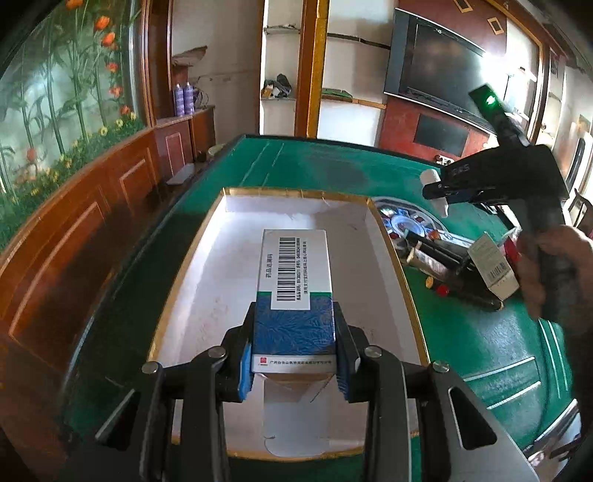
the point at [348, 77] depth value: 49 inches
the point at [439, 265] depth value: 11 inches
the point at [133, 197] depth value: 38 inches
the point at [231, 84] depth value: 51 inches
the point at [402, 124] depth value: 56 inches
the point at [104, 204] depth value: 29 inches
